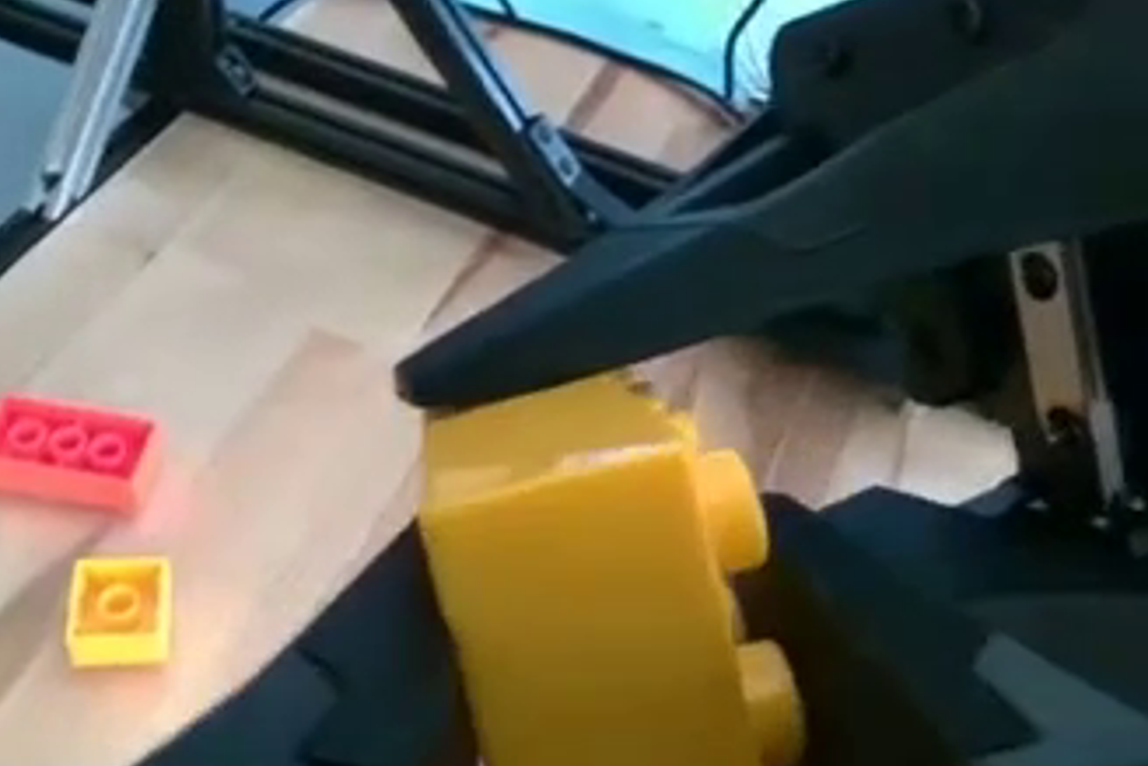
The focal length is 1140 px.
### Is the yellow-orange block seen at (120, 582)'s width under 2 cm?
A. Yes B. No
B

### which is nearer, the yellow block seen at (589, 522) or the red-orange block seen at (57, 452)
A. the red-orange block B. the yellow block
B

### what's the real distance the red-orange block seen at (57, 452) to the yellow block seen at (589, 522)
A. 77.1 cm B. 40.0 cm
B

